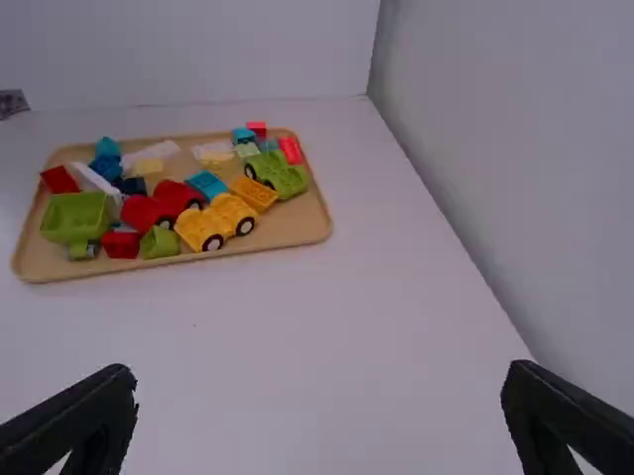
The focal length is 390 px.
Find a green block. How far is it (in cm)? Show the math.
Location: (159, 242)
Opposite edges: (139, 244), (178, 239)
Apparent size = √((178 − 139)² + (244 − 239)²) = 39 px
Physical size ≈ 4.6 cm
Distance = focal length × physical size / apparent size = 390 × 4.6 / 39 = 46.0 cm
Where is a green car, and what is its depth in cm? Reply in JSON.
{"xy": [269, 168], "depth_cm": 56.6}
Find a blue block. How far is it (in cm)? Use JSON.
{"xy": [205, 182], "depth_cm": 53.8}
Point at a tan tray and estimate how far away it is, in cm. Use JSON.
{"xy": [298, 222], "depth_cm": 52.7}
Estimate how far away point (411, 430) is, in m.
0.354
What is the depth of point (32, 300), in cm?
41.7
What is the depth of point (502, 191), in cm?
47.4
